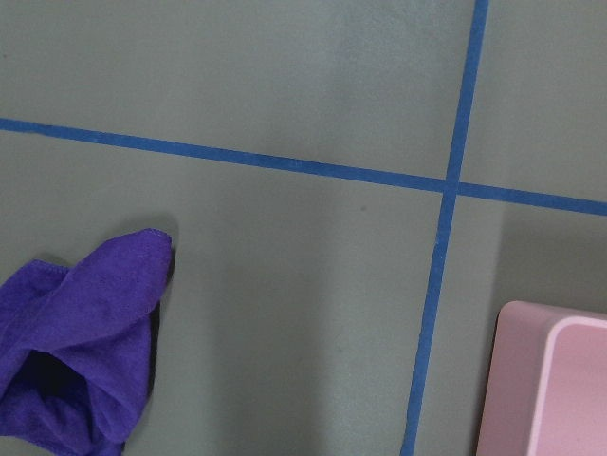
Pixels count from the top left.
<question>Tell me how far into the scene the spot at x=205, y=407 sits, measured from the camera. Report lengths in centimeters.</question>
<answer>35.6 centimeters.</answer>
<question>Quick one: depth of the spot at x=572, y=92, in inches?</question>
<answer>12.7 inches.</answer>
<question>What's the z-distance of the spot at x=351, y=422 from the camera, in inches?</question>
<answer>13.5 inches.</answer>
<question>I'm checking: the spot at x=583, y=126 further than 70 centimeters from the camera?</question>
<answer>No.</answer>
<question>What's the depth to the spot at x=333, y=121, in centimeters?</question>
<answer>34.1 centimeters.</answer>
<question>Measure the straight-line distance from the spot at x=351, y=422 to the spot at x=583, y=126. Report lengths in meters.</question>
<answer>0.283 meters.</answer>
